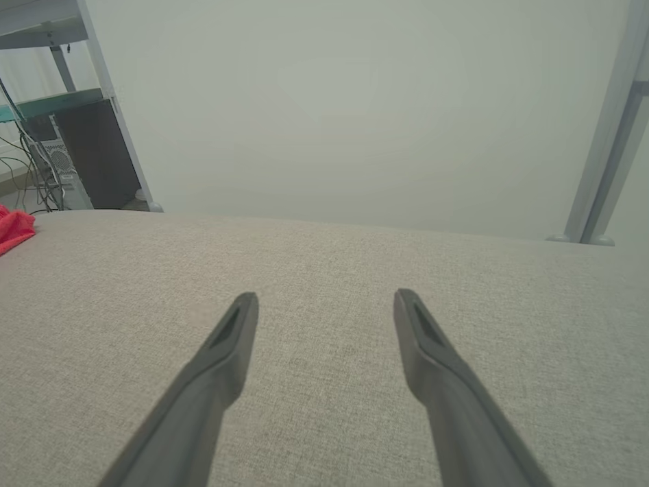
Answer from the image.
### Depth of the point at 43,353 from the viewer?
Roughly 237 millimeters.

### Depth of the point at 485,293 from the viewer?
Roughly 270 millimeters.

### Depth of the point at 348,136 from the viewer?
Roughly 674 millimeters.

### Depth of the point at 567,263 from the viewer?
Roughly 312 millimeters.

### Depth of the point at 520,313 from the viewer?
Roughly 245 millimeters.

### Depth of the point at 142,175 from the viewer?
Roughly 909 millimeters.

